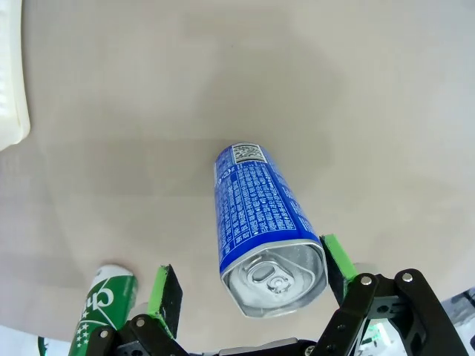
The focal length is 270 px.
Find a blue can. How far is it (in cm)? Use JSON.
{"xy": [260, 223], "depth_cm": 12.6}
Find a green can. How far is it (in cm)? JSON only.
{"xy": [107, 312], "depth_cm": 20.7}
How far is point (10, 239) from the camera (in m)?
0.242
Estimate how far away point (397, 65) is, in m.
0.197
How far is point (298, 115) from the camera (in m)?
0.212
